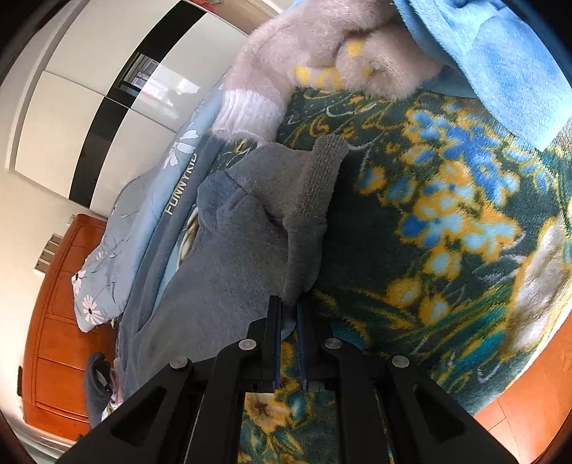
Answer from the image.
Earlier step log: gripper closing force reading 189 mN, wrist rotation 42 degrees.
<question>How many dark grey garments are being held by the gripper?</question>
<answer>One</answer>
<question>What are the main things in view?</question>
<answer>Grey garment, floral bed cover, pinkish fuzzy garment, light blue cloth, wardrobe, wooden furniture, black gripper</answer>
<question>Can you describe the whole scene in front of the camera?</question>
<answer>The camera looks over a bed with a dark floral cover in teal, yellow and blue, where a dark grey garment is held between black gripper fingers. A pinkish fuzzy garment and a light blue cloth also lie on the bed. Behind it are a wardrobe with pale and black panels and an orange-brown wooden piece of furniture.</answer>
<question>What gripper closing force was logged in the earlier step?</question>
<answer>The logged gripper closing force was 189 mN.</answer>
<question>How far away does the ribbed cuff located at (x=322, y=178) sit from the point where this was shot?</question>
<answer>108 millimetres</answer>
